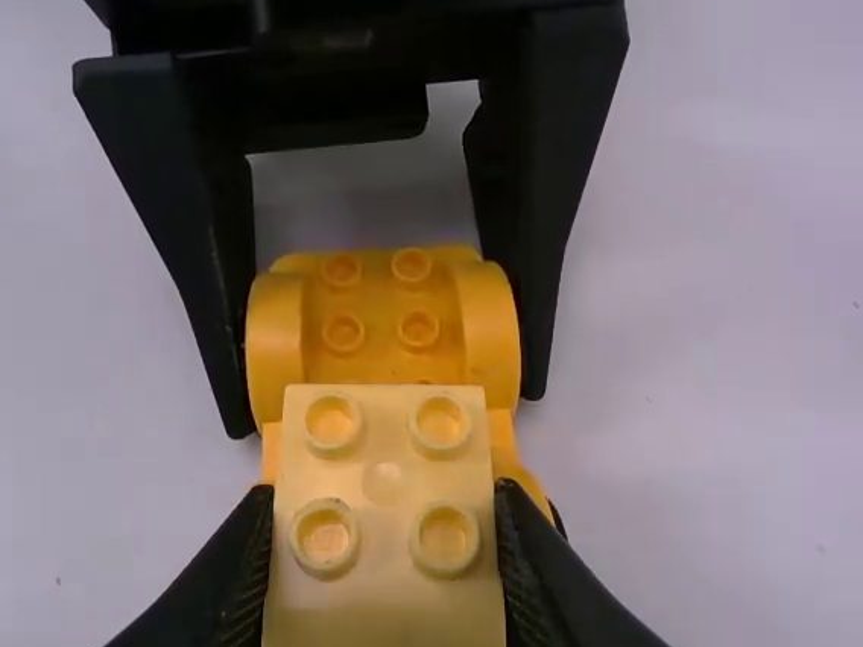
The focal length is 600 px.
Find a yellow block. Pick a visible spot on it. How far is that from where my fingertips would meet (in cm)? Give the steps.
Where the fingertips would meet: pixel (382, 517), depth ~ 9.5 cm
Yellow block: pixel (385, 565), depth ~ 8.0 cm
Forward = object depth - fingertip depth = 8.0 - 9.5 = -1.5 cm
Right of the fingertips ~ 0.0 cm
Down from the fingertips ~ 0.1 cm
Total distance = sqrt(forward**2 + right**2 + down**2) = sqrt((-1.5)**2 + 0.0**2 + 0.1**2) = 1.5 cm
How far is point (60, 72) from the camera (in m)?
0.205
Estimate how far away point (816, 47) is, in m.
0.202
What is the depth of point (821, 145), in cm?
18.1
